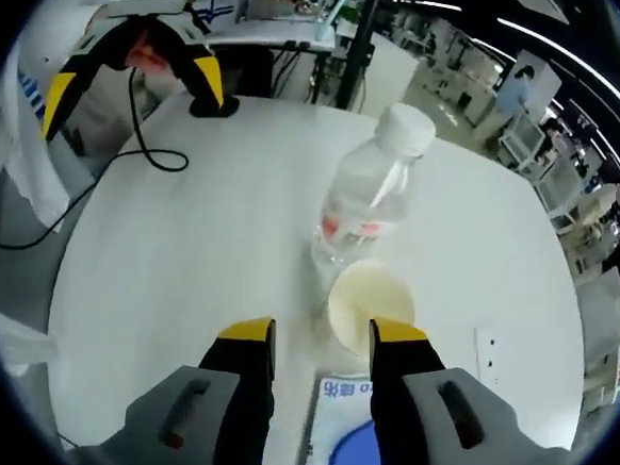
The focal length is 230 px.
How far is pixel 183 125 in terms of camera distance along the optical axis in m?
0.326

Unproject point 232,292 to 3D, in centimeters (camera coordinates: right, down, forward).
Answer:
(-7.6, 6.0, 20.9)

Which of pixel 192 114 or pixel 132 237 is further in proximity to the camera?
pixel 192 114

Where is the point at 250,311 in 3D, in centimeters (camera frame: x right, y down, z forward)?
(-5.7, 7.6, 20.3)

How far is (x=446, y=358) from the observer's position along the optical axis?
0.199 metres

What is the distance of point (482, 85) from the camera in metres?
2.362

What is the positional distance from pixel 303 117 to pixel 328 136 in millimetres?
72

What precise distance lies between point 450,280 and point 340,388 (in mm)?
200

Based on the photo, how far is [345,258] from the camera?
19.7cm

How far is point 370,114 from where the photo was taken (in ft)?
5.578

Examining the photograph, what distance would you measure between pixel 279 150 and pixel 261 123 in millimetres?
83

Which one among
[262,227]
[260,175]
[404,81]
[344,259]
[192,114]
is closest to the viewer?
[344,259]

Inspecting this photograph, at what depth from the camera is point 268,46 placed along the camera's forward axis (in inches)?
10.83

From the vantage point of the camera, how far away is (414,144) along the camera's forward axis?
0.332ft

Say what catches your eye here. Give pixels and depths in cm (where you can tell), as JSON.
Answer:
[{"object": "packet", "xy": [348, 437]}, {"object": "cup", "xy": [369, 302]}, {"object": "bottle", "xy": [374, 198], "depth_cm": 13.4}]

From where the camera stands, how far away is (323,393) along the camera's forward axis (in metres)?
0.163

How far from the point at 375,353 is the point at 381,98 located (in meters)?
1.942

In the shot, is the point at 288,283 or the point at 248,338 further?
the point at 288,283
